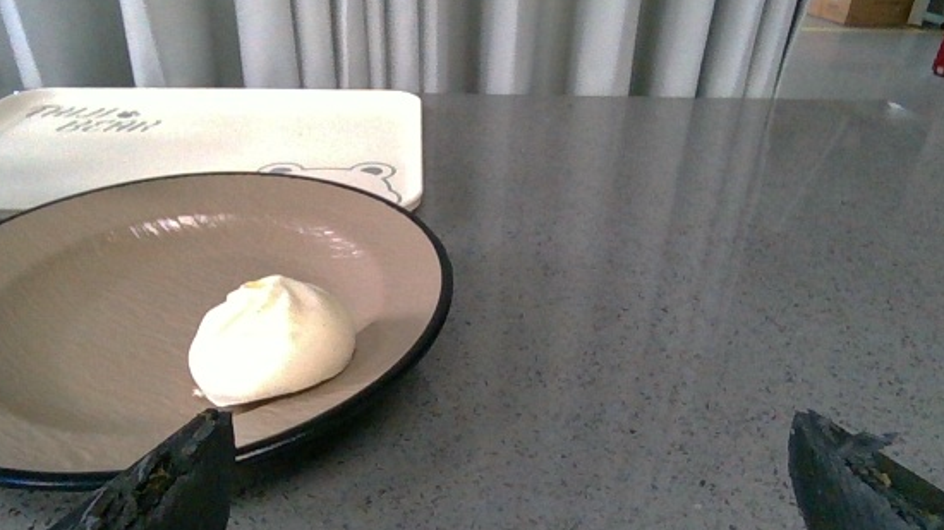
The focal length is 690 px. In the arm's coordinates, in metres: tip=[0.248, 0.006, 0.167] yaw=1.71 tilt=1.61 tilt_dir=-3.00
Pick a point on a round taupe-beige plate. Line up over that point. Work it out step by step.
Round taupe-beige plate: pixel (64, 314)
Going straight down, the gripper lands: below the picture
Error right in the picture ≈ -0.179 m
Error up in the picture ≈ 0.181 m
Picture right, in the arm's axes = (cos(yaw), sin(yaw)) = (cos(1.71), sin(1.71)) = (-0.139, 0.990)
Picture up, in the arm's axes = (-sin(yaw), cos(yaw)) = (-0.990, -0.139)
Move = error right * picture right + error up * picture up = -0.179 * (-0.139, 0.990) + 0.181 * (-0.990, -0.139) = (-0.154, -0.202) m
New position = tip + move = (0.248, 0.006) + (-0.154, -0.202) = (0.094, -0.196) m
Length of the move = sqrt((-0.154)^2 + (-0.202)^2) = 0.254 m
Lined up already (within 0.02 m)? 0.254 >= 0.02, so no
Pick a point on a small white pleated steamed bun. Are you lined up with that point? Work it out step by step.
Small white pleated steamed bun: pixel (272, 338)
Going straight down, the gripper lands: below the picture
Error right in the picture ≈ -0.067 m
Error up in the picture ≈ 0.115 m
Picture right, in the arm's axes = (cos(yaw), sin(yaw)) = (cos(1.71), sin(1.71)) = (-0.139, 0.990)
Picture up, in the arm's axes = (-sin(yaw), cos(yaw)) = (-0.990, -0.139)
Move = error right * picture right + error up * picture up = -0.067 * (-0.139, 0.990) + 0.115 * (-0.990, -0.139) = (-0.105, -0.082) m
New position = tip + move = (0.248, 0.006) + (-0.105, -0.082) = (0.143, -0.076) m
Length of the move = sqrt((-0.105)^2 + (-0.082)^2) = 0.133 m
Lined up (within 0.02 m)? 0.133 >= 0.02, so no
